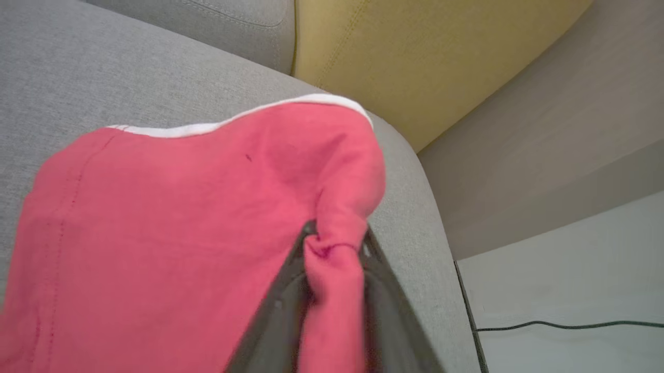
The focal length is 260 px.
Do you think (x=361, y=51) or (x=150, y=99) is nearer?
(x=150, y=99)

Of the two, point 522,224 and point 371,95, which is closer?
point 371,95

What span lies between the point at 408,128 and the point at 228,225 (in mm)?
400

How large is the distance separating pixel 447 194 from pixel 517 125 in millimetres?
166

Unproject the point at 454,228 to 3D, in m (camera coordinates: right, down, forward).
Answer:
(0.241, 0.040, 0.505)

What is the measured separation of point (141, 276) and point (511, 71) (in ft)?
1.67

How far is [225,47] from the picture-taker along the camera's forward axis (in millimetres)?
355

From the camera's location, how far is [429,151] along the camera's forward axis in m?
0.56

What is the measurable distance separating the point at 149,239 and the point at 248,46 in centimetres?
34.1

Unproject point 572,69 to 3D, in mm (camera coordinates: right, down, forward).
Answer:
(346, -201, 353)

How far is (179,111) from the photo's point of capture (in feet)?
0.64

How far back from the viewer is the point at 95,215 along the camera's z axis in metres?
0.14

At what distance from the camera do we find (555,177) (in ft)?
1.20

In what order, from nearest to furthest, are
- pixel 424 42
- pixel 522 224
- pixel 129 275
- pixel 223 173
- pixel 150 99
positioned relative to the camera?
pixel 129 275 → pixel 223 173 → pixel 150 99 → pixel 424 42 → pixel 522 224

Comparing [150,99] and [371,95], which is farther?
[371,95]

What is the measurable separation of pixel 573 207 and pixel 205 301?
1.726 ft

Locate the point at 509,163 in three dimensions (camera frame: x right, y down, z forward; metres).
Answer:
(0.296, -0.073, 0.423)

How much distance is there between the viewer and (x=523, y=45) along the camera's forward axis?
34.4 cm

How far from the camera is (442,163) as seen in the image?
0.53 meters

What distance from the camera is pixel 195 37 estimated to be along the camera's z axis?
0.33 metres

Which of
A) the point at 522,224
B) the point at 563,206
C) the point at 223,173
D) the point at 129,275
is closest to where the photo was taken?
the point at 129,275

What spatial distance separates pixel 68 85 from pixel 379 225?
255 mm

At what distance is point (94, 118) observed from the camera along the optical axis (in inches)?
6.28
